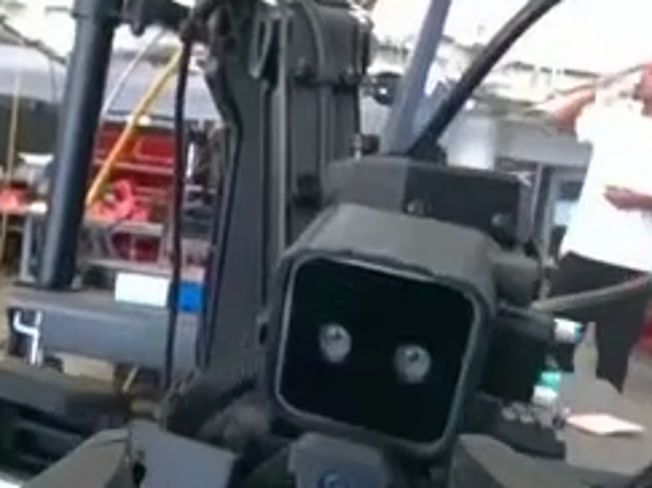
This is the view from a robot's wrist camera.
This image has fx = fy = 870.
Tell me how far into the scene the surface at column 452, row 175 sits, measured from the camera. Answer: Around 0.268 m
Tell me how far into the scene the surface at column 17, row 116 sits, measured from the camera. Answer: Around 5.148 m
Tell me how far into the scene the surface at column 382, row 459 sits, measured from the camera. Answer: Around 0.200 m
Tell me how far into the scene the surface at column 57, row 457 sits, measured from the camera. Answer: Around 0.208 m
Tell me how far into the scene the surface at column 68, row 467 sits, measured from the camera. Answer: Around 0.090 m
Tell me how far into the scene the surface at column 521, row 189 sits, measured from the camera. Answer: Around 0.279 m
